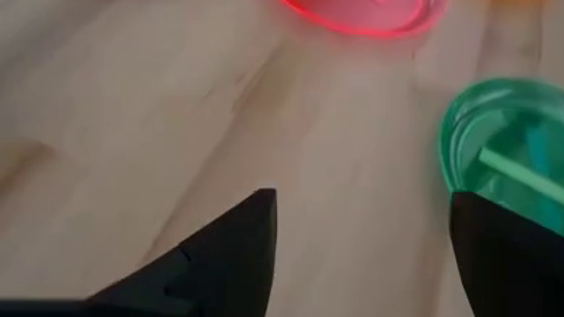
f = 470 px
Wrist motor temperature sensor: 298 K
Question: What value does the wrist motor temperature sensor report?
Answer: The wrist motor temperature sensor reports 298 K.

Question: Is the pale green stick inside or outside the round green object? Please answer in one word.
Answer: Inside

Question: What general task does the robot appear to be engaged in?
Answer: Tabletop object manipulation

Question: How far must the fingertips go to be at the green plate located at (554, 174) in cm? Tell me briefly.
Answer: 22.6 cm from the fingertips.

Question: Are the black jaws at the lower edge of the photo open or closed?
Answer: Open

